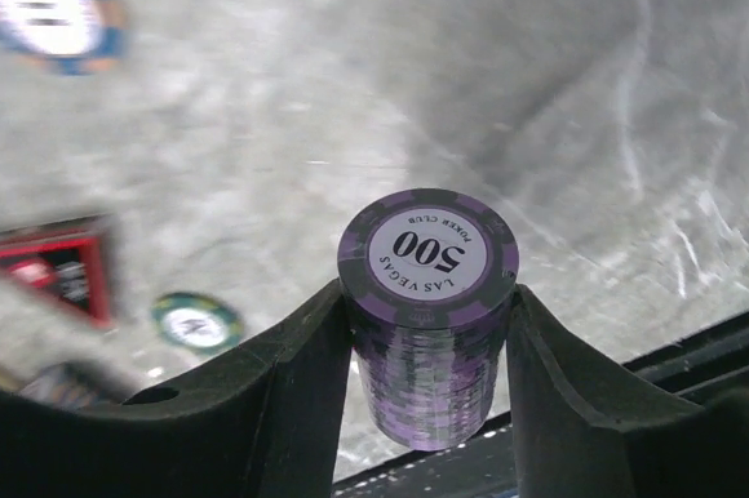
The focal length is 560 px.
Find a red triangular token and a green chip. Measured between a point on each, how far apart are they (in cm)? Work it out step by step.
Red triangular token: at (51, 257), depth: about 21.6 cm
Green chip: at (199, 323), depth: about 24.7 cm
Offset in the image plane: about 5.4 cm
Depth offset = 24.7 - 21.6 = 3.1 cm
Straight-line distance = sqrt(offset in the image plane^2 + depth offset^2) = sqrt(5.4^2 + 3.1^2) = 6.2 cm
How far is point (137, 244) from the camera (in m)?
0.219
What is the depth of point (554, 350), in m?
0.096
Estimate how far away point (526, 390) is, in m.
0.107
